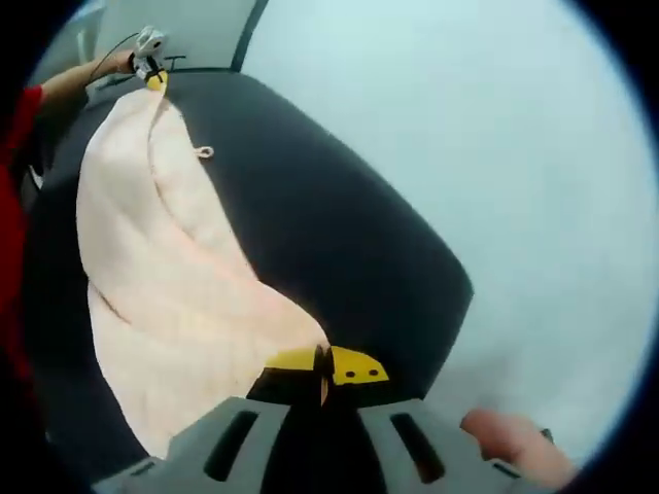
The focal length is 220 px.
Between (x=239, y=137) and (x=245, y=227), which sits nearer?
(x=245, y=227)

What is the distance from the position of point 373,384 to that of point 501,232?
39.6 centimetres

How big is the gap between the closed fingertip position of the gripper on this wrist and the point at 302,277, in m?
0.101

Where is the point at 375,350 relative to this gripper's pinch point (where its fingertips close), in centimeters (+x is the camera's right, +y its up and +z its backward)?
(3.7, -5.1, -7.3)

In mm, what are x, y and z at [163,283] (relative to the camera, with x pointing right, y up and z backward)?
(-129, -29, -132)

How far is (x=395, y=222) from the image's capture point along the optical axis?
36.8 centimetres

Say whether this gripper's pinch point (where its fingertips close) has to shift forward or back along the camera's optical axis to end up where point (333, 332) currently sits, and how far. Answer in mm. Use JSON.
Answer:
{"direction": "forward", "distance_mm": 67}

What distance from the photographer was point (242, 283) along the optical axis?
16.7 centimetres

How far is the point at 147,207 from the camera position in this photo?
16.4 cm

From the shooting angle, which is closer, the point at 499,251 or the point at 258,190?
the point at 258,190

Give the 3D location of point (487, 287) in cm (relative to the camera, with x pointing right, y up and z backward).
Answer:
(32.8, -8.4, -35.4)

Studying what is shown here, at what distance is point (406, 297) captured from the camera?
0.869ft

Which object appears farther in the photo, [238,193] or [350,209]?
[350,209]

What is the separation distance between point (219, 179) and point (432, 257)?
1.187 ft

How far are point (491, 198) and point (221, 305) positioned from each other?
0.436 metres

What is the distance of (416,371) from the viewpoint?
0.673 feet

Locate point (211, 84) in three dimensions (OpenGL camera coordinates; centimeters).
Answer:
(-40.2, 55.9, -50.9)

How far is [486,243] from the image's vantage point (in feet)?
1.112

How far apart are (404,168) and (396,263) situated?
24.4 centimetres

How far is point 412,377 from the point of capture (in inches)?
7.80

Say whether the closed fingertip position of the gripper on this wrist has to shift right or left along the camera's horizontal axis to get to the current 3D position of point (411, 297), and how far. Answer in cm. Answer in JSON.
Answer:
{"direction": "right", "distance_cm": 9.9}

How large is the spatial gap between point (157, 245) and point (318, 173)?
0.923 feet

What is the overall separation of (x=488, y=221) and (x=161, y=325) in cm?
48.3

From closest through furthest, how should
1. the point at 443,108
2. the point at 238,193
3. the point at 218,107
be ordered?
1. the point at 238,193
2. the point at 443,108
3. the point at 218,107

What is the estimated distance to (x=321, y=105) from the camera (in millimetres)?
525

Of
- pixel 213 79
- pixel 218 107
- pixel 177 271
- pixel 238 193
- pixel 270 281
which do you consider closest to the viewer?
pixel 177 271

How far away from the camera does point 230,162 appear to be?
28.4 cm
